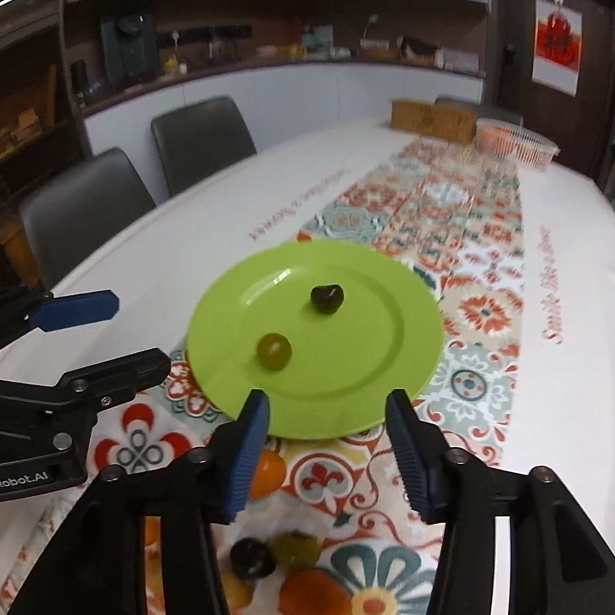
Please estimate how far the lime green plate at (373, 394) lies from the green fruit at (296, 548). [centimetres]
11.8 centimetres

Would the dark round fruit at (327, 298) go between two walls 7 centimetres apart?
yes

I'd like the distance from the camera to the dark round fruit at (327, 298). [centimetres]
27.0 centimetres

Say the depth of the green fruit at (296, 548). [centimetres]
13.4 centimetres

